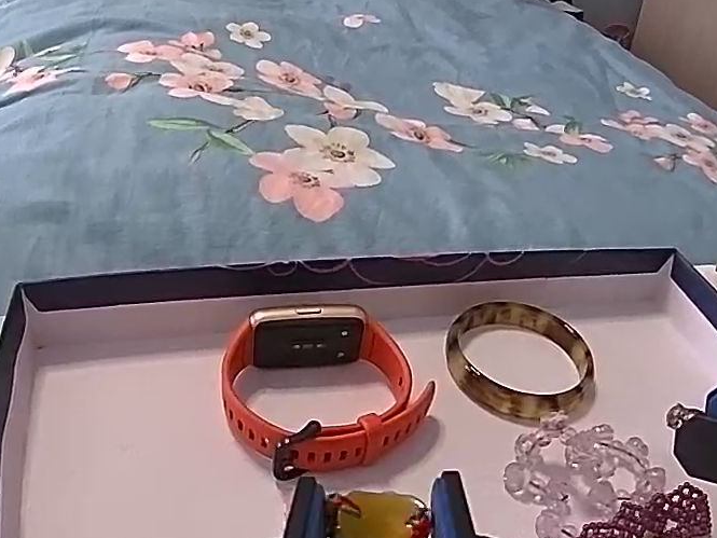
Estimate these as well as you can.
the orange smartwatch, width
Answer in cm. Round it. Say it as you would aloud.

Seven centimetres

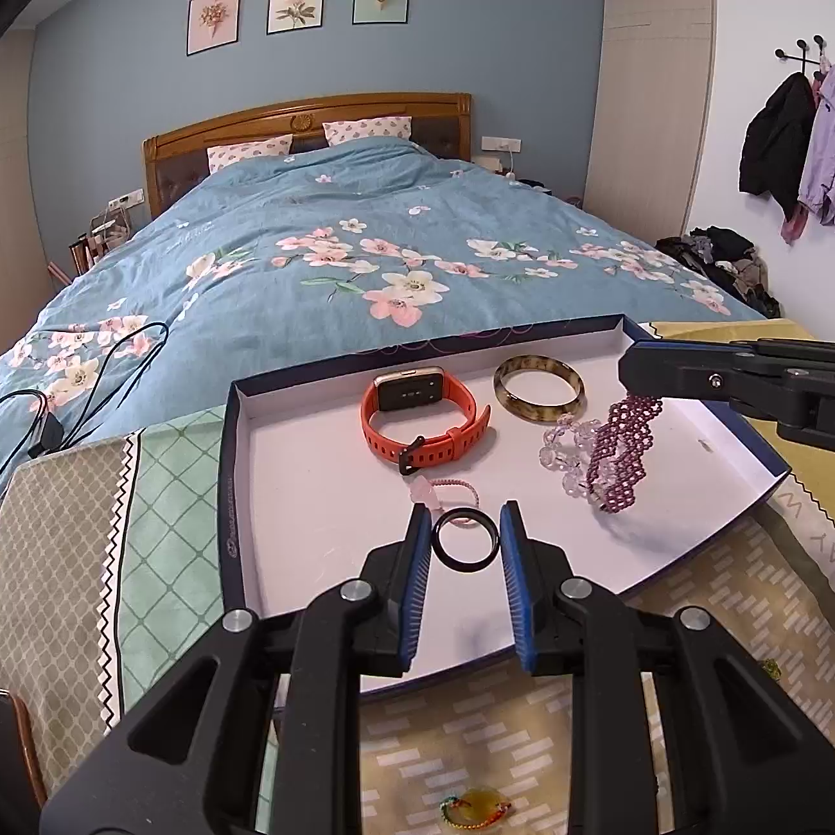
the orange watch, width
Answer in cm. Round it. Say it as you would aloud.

Seven centimetres

